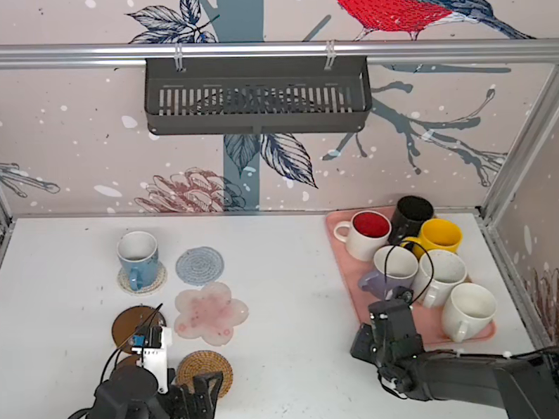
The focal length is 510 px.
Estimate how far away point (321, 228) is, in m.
1.208
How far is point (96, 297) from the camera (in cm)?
108.5
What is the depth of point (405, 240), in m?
1.076
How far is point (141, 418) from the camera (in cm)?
60.0
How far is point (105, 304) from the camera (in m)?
1.075
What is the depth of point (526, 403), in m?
0.494
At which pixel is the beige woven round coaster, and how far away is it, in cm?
(162, 275), 111.8 cm
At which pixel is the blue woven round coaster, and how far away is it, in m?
(200, 265), 1.126 m
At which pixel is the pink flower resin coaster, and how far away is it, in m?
(209, 313), 1.052 m
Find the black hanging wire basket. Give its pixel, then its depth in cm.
(184, 97), 108.5 cm
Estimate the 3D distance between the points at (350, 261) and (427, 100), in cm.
36.6
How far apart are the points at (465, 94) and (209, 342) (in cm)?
72.4
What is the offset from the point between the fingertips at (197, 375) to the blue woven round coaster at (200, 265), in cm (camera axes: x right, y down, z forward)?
-0.8, -16.7, 33.2
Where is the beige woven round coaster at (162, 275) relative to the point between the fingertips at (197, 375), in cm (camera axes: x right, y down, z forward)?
-9.1, -14.4, 32.4
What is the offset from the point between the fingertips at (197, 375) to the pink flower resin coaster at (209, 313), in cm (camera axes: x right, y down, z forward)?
1.3, -6.9, 25.8
